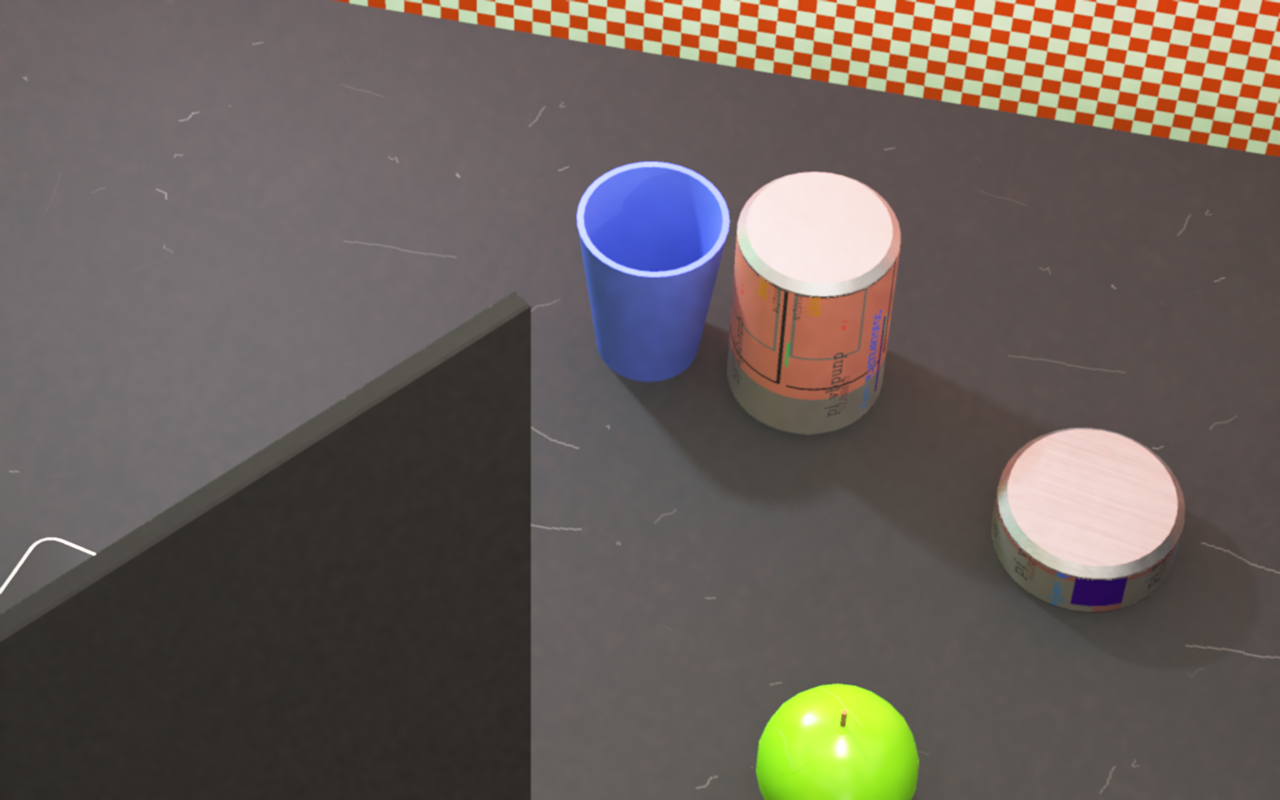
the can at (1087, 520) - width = 0.08 m
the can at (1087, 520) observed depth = 1.53 m
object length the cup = 0.10 m
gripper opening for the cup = 0.06 m
